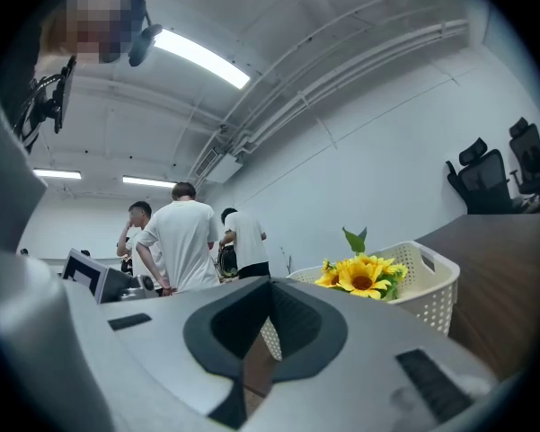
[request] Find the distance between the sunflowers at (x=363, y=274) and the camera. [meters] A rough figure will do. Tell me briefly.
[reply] The sunflowers at (x=363, y=274) sits 0.20 m from the camera.
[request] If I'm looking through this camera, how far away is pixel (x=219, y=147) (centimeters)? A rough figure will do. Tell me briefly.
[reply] Pixel (x=219, y=147) lies at roughly 240 cm from the camera.
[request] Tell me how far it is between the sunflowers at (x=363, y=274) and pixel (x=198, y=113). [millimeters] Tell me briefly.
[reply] Going straight from the sunflowers at (x=363, y=274) to pixel (x=198, y=113) covers 2933 mm.
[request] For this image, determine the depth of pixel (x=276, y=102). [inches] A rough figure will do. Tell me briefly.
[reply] Seen from the camera, pixel (x=276, y=102) lies at a depth of 82 in.
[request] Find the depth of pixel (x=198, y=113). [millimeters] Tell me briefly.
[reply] Pixel (x=198, y=113) has a depth from the camera of 1885 mm.
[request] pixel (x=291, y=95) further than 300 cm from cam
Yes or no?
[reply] no
